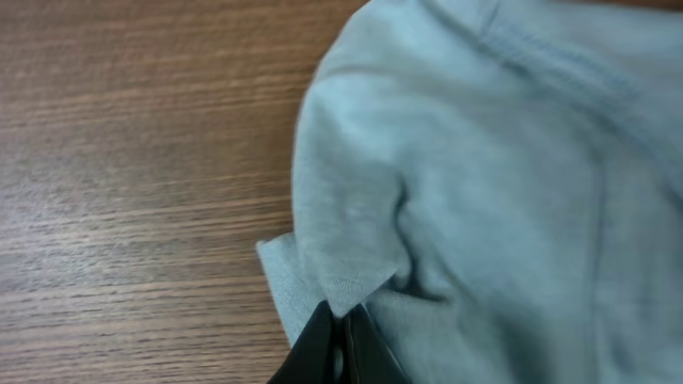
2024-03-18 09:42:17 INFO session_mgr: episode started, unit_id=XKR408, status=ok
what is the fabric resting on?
a brown wood-grain surface
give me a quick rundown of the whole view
A bluish-grey piece of fabric lies bunched and folded over a brown wood-grain surface, filling most of the right side. Dark gripper tips come in from the bottom edge and meet the cloth. The left side is mostly bare wood grain.
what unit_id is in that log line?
XKR408
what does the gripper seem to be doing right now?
grasping or handling cloth
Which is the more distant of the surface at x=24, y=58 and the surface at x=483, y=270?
surface at x=24, y=58
